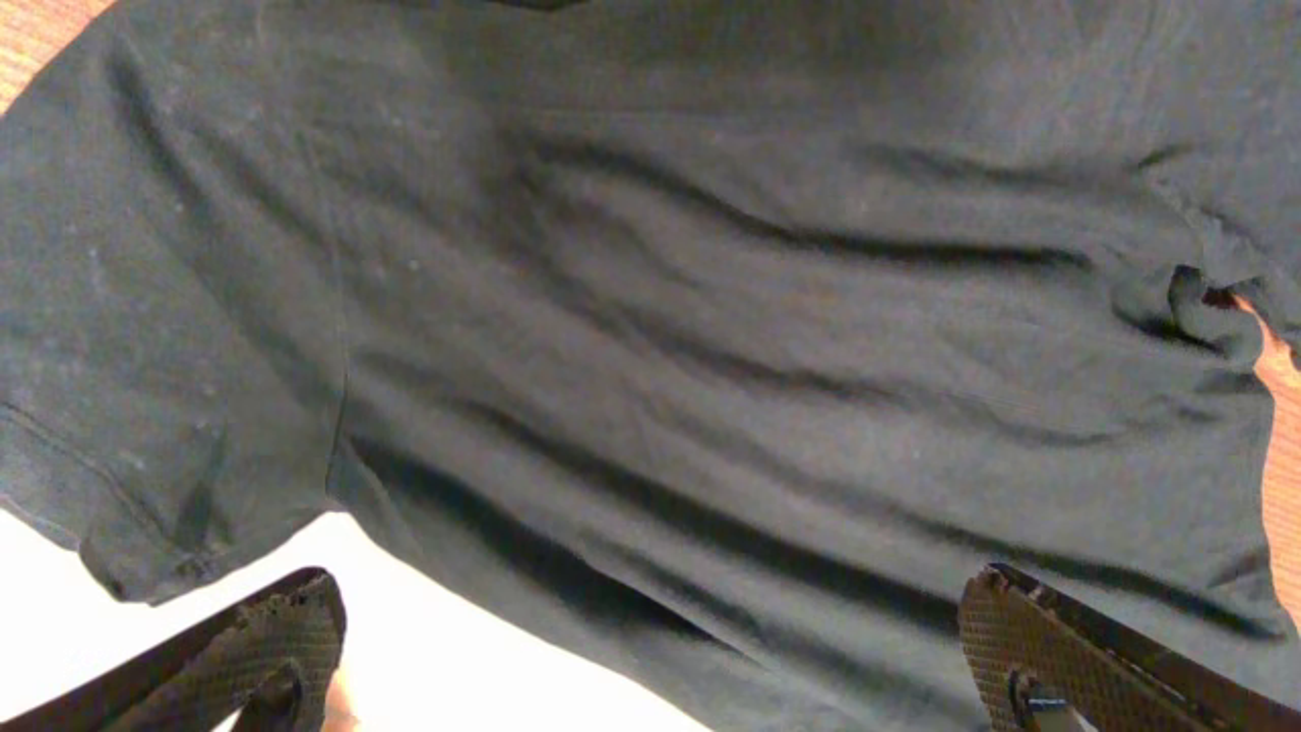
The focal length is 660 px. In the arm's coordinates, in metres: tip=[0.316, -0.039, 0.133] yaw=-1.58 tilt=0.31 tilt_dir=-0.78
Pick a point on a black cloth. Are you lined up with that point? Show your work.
Black cloth: at (675, 295)
Going straight down, the gripper lands at: (564, 367)
Offset right in the picture: about 0.040 m
Offset up in the picture: about 0.025 m
Picture right, in the arm's axes = (cos(yaw), sin(yaw)) = (cos(-1.58), sin(-1.58)) = (-0.009, -1.000)
Picture up, in the arm's axes = (-sin(yaw), cos(yaw)) = (1.000, -0.009)
Move = offset right * picture right + offset up * picture up = 0.040 * (-0.009, -1.000) + 0.025 * (1.000, -0.009) = (0.025, -0.040) m
New position = tip + move = (0.316, -0.039) + (0.025, -0.040) = (0.341, -0.079) m
Length of the move = sqrt(0.025^2 + (-0.040)^2) = 0.047 m
Lined up (within 0.02 m)? 0.047 >= 0.02, so no
